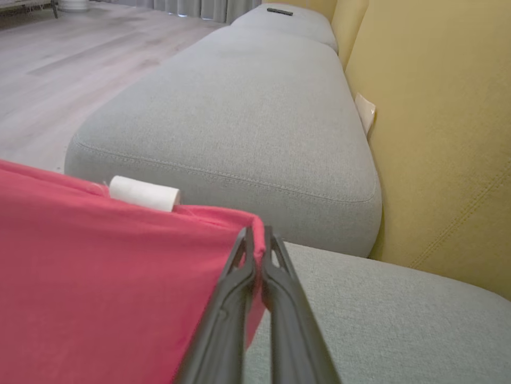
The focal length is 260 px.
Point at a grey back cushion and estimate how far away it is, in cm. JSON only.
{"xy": [232, 128], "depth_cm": 45.7}
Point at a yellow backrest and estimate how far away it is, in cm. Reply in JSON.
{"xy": [471, 70], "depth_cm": 33.4}
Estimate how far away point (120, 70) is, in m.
1.519
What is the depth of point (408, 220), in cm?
40.7
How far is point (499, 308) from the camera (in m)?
0.281
